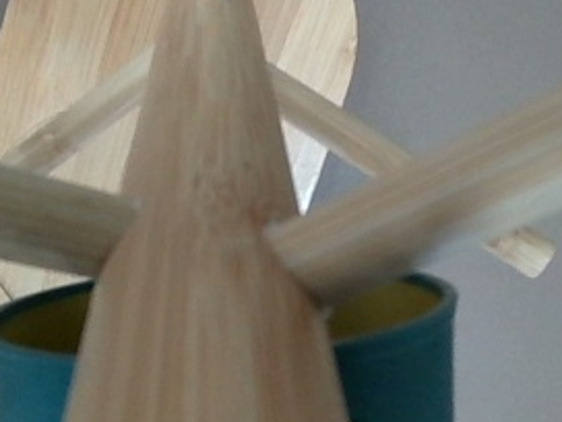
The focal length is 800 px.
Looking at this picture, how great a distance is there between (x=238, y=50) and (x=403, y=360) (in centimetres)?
7.2

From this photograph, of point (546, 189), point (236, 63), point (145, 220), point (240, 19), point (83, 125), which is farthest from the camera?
point (83, 125)

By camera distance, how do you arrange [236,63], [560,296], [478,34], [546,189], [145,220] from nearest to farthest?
[546,189] → [145,220] → [236,63] → [478,34] → [560,296]

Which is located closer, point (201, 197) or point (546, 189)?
point (546, 189)

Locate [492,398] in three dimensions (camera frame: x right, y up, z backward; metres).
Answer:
(0.109, -0.097, -0.406)

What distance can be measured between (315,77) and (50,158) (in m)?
0.135

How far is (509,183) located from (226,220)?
0.037 meters

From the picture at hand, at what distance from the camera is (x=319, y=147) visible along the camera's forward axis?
0.327 m

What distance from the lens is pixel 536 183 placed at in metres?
0.081

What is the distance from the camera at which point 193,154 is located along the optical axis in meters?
0.117

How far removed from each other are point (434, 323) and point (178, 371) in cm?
4.1

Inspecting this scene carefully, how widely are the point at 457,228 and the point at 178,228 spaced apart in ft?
0.116

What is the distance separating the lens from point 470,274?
373 millimetres

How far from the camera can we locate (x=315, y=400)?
3.25 inches

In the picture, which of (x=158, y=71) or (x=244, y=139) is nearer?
(x=244, y=139)

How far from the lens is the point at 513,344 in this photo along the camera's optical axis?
0.393 m

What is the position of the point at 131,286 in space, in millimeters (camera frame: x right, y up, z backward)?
(-18, -9, -95)

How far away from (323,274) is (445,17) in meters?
0.248

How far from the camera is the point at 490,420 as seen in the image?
0.413 m

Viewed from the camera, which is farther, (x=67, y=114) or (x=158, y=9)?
(x=158, y=9)

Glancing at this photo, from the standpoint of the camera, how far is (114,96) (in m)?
0.204

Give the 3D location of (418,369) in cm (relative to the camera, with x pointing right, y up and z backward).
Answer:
(1.8, -2.1, -10.6)

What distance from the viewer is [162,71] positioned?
0.495 feet
